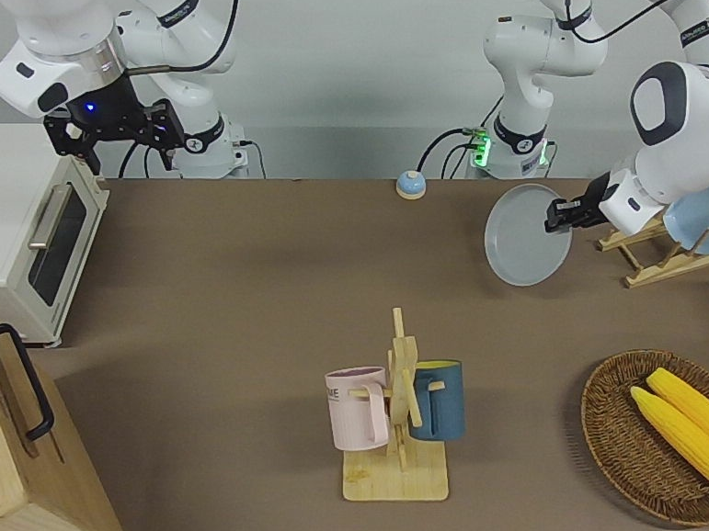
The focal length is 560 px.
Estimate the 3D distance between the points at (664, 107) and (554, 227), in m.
0.288
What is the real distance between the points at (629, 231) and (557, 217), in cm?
13.5
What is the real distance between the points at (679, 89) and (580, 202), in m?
0.215
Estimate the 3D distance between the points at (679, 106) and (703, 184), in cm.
10.6
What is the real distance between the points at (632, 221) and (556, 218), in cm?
13.7
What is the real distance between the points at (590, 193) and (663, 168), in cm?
13.1
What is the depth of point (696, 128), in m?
0.709
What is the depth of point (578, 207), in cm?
89.5
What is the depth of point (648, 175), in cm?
77.3
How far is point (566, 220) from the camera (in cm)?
94.1
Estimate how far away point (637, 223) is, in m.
0.794
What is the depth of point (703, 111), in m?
0.708
